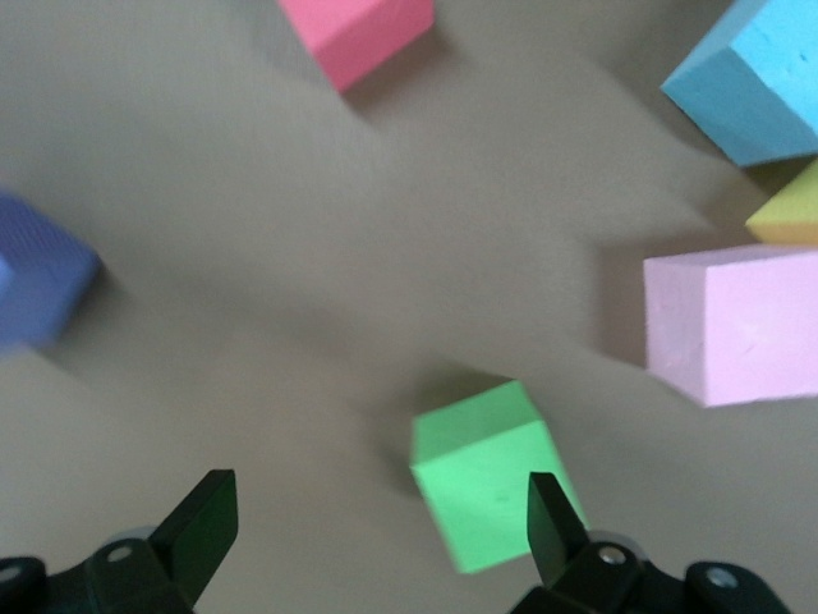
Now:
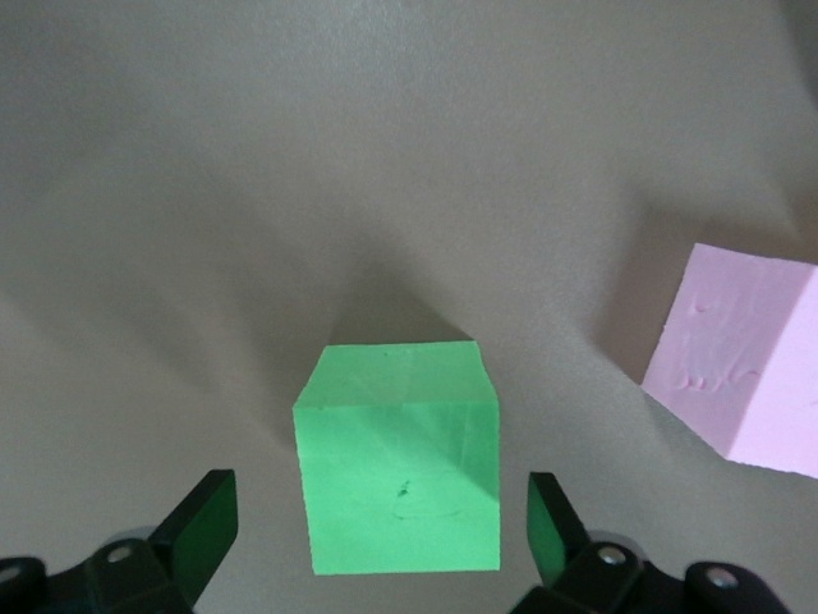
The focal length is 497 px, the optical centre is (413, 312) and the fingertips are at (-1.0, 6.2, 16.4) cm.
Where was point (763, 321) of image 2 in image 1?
[695, 307]
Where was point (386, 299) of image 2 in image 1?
[446, 374]
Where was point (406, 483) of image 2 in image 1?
[503, 493]
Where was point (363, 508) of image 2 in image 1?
[480, 519]
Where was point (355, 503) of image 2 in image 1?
[474, 517]
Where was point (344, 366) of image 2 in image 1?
[433, 429]
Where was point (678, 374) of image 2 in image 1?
[665, 355]
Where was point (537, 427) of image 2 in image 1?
[583, 426]
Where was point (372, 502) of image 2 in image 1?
[484, 513]
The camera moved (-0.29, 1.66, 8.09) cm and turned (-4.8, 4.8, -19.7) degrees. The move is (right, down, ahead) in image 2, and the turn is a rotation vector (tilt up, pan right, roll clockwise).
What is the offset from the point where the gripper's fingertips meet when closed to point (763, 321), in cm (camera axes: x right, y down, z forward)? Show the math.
Same point in image 1: (695, 307)
Lens distortion: small
Corrected for the turn = (695, 307) rotated by (4.8, -4.8, 19.7) degrees = (635, 352)
Parallax in x = 635 - 763 = -128 px
Pixels from centre = 635 - 413 = 222 px
Depth = (focal length * move right - pixels from centre * move ahead) / parallax = (497 * (-0.29) - 222 * 8.09) / (-128) = (-144.13 - 1795.98) / (-128) = -1940.11 / (-128) = 15.2 cm
Right of the camera ≈ 10.9 cm
Down from the camera ≈ 0.3 cm
Offset = (right, down, depth) - fingertips = (10.9, 0.3, 15.2) - (-1.0, 6.2, 16.4) = (11.9, -5.9, -1.2) cm
Between the fingers? no
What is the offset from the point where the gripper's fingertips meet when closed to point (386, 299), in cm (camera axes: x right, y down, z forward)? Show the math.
Same point in image 1: (446, 374)
Lens distortion: small
Corrected for the turn = (446, 374) rotated by (4.8, -4.8, 19.7) degrees = (389, 333)
Parallax in y = 333 - 299 = 34 px
Pixels from centre = 333 - 312 = 21 px
Depth = (focal length * move down - pixels from centre * move ahead) / parallax = (497 * 1.66 - 21 * 8.09) / 34 = (825.02 - 169.89) / 34 = 655.13 / 34 = 19.3 cm
Right of the camera = (x - centre x) * depth / focal length = (386 - 413) * 19.3 / 497 = -1.0 cm
Down from the camera = (y - centre y) * depth / focal length = (299 - 312) * 19.3 / 497 = -0.5 cm
Offset = (right, down, depth) - fingertips = (-1.0, -0.5, 19.3) - (-1.0, 6.2, 16.4) = (0.0, -6.7, 2.9) cm
Between the fingers? no
